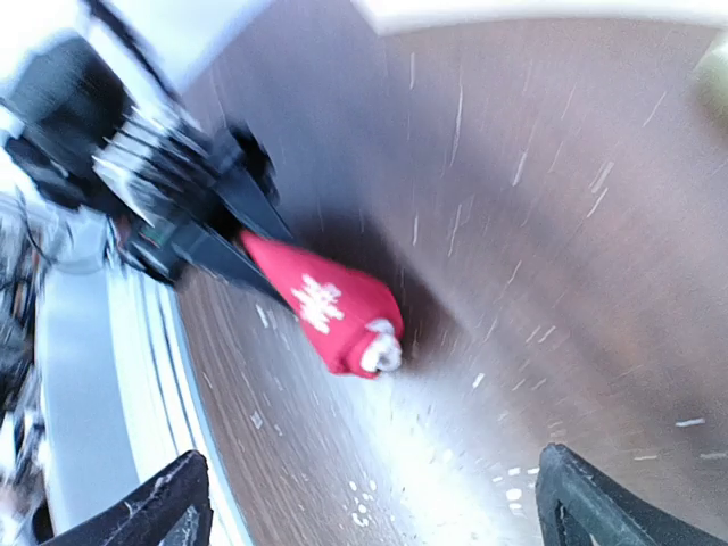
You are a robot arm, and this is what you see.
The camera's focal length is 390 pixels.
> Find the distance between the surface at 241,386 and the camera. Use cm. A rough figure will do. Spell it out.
twenty-seven centimetres
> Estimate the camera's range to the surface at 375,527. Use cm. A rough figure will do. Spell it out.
nineteen centimetres
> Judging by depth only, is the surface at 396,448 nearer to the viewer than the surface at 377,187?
yes
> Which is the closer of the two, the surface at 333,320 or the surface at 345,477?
the surface at 333,320
